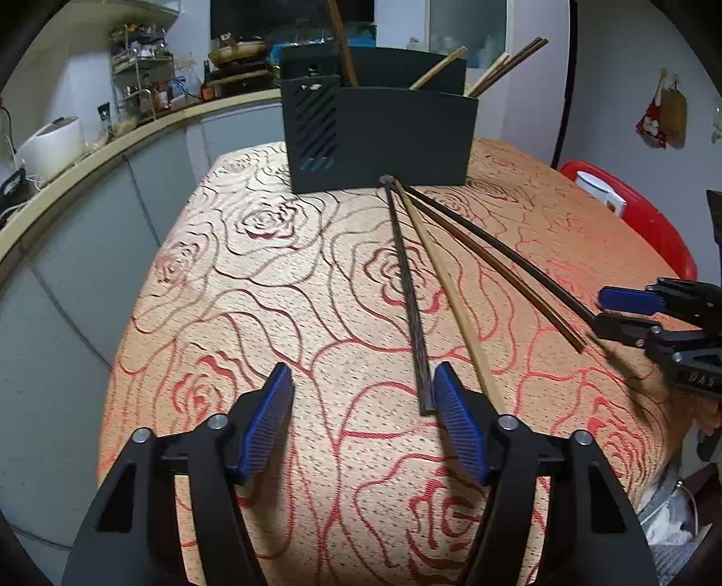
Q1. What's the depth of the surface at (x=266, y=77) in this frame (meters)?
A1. 0.878 meters

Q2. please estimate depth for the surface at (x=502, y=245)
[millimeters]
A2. 208 millimeters

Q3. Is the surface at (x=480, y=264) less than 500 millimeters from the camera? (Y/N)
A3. Y

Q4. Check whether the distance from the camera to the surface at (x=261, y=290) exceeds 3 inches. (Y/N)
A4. Y

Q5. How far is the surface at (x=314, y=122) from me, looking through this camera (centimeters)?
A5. 22.8 centimeters

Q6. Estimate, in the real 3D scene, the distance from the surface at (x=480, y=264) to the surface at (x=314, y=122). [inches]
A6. 7.9 inches

